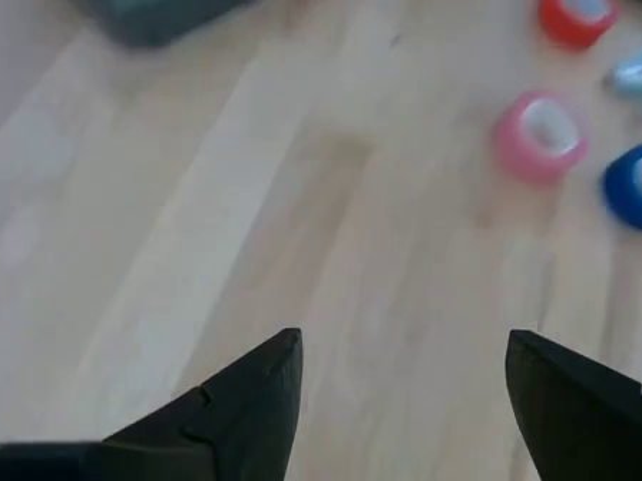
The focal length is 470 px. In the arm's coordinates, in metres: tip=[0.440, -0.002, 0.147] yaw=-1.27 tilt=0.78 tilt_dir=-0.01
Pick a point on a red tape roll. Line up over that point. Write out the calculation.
Red tape roll: pixel (578, 20)
Where the gripper would land: (296, 402)
Gap right in the image ≈ 0.206 m
Gap up in the image ≈ 0.293 m
Image right, in the arm's axes = (cos(yaw), sin(yaw)) = (cos(-1.27), sin(-1.27)) = (0.296, -0.955)
Image up, in the arm's axes = (-sin(yaw), cos(yaw)) = (0.955, 0.296)
Move = gap right · image right + gap up · image up = 0.206 · (0.296, -0.955) + 0.293 · (0.955, 0.296) = (0.341, -0.110) m
New position = tip + move = (0.440, -0.002) + (0.341, -0.110) = (0.781, -0.112) m
Distance to move = √(0.341² + (-0.110)²) = 0.358 m
Lined up already (within 0.02 m)? 0.358 ≥ 0.02, so no
